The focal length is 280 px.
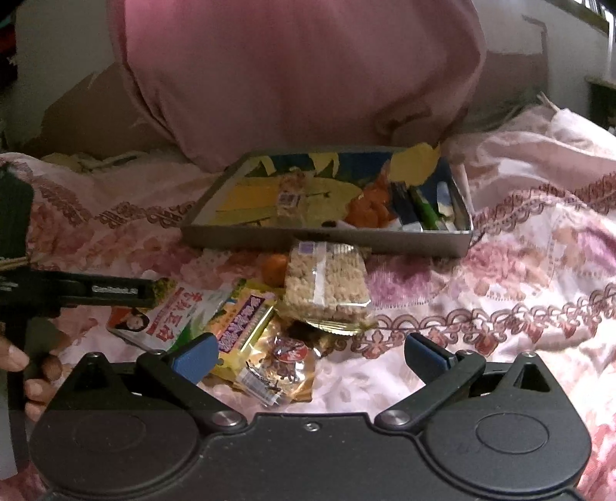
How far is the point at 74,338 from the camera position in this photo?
0.244m

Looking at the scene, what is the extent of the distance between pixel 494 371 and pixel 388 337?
0.160 meters

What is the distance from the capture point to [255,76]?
22.10 inches

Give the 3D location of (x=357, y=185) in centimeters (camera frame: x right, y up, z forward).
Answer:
(7.2, 12.7, 43.7)

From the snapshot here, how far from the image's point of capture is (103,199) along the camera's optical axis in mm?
498

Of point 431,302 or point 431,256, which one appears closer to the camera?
point 431,302

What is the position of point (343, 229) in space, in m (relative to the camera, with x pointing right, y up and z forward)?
(0.033, 0.038, 0.296)

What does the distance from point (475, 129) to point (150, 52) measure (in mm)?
802

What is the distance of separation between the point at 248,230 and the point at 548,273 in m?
0.354

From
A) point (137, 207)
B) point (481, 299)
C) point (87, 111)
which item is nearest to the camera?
point (481, 299)

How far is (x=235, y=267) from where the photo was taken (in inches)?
12.83

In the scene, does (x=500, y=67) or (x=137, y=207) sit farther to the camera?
(x=500, y=67)

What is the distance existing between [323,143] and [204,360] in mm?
658

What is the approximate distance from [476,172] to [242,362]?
424 mm

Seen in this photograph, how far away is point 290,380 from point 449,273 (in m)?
0.189

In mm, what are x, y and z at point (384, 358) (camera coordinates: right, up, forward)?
(58, -74, 219)

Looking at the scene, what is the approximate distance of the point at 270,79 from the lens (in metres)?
0.565

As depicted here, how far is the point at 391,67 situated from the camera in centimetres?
48.2

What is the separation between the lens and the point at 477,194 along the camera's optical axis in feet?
1.182

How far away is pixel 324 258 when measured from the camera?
280 mm

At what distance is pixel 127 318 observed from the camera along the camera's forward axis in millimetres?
266

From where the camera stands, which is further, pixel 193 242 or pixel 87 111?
pixel 87 111

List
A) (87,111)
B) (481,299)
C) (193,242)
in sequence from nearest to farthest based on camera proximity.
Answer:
(481,299) → (193,242) → (87,111)
